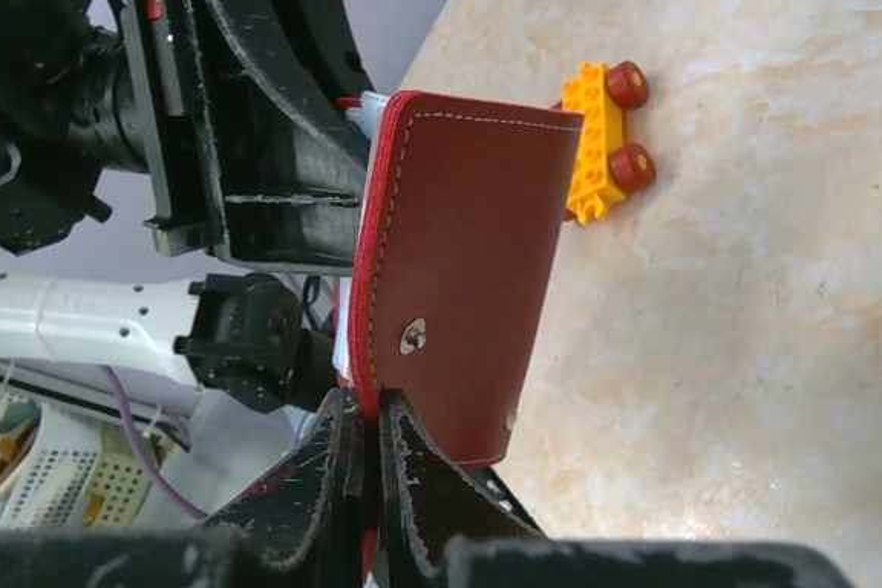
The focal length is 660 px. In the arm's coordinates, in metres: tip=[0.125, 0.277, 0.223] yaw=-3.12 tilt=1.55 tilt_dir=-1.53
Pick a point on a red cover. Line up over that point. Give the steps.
Red cover: at (472, 167)
Spot straight below the gripper: (805, 579)
Gap right in the image ~ 0.043 m (measured in the arm's xy plane; from this camera angle, the point appears left of the landing spot)
Gap up in the image ~ 0.036 m
Image right, in the arm's axes = (cos(yaw), sin(yaw)) = (cos(-3.12), sin(-3.12)) = (-1.000, -0.022)
Image up, in the arm's axes = (-sin(yaw), cos(yaw)) = (0.022, -1.000)
Move = gap right * image right + gap up * image up = 0.043 * (-1.000, -0.022) + 0.036 * (0.022, -1.000) = (-0.042, -0.037) m
New position = tip + move = (0.125, 0.277) + (-0.042, -0.037) = (0.083, 0.240) m
Length of the move = sqrt((-0.042)**2 + (-0.037)**2) = 0.056 m
Lined up to begin with (within 0.02 m)? 0.056 >= 0.02, so no
